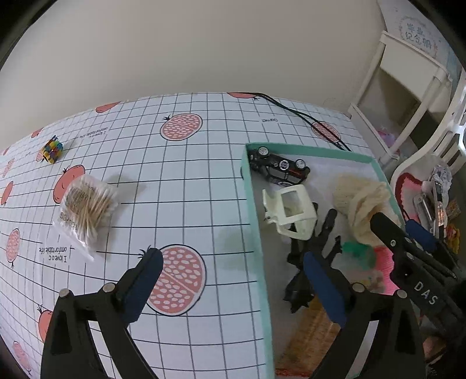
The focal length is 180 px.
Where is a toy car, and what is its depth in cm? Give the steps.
Position in the image: (282, 171)
Endpoints: (248, 157), (306, 177)
Size in the image = √((306 − 248)² + (177 − 157)²) = 61 px
Actual size ≈ 6.8 cm
Depth = focal length × actual size / size in the image = 180 × 6.8 / 61 = 20.1 cm
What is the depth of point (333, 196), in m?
0.205
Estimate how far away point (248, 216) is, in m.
0.187
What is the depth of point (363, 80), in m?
0.312
